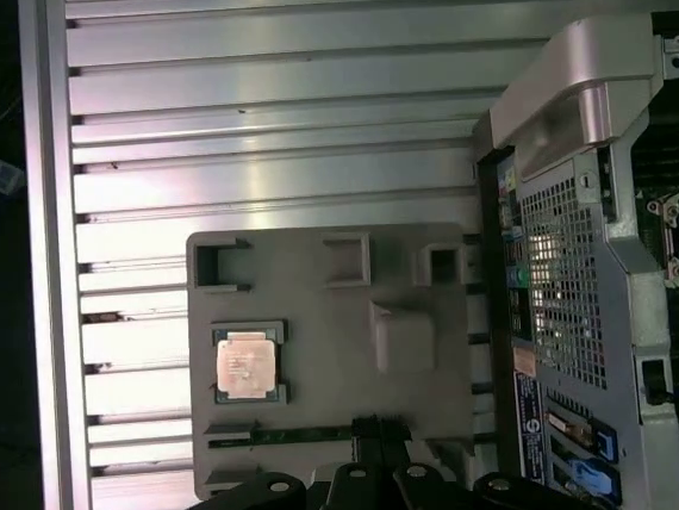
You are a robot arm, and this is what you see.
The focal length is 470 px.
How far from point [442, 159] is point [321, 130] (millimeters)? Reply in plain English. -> Going straight from point [321, 130] to point [442, 159] covers 101mm.
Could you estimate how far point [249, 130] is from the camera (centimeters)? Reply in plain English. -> From the viewpoint of this photo, point [249, 130] is 38.1cm away.
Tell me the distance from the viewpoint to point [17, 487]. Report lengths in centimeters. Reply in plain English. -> Point [17, 487] is at a depth of 117.1cm.
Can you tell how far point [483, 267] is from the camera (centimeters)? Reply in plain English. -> The depth of point [483, 267] is 37.2cm.
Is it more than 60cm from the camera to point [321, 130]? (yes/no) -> no
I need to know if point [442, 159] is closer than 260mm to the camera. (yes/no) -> no
